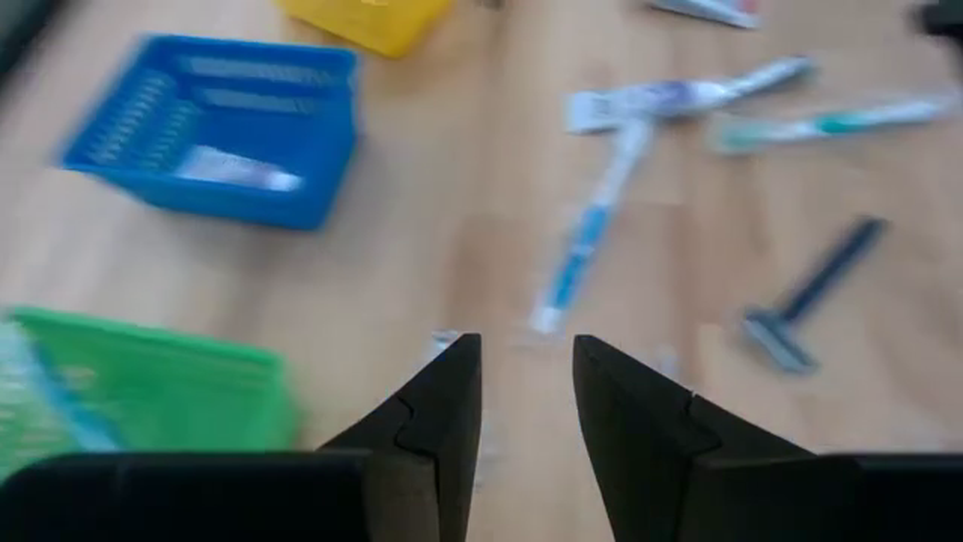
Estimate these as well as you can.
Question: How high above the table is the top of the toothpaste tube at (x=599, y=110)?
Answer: 1.8 cm

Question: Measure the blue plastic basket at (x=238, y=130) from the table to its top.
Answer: 5.5 cm

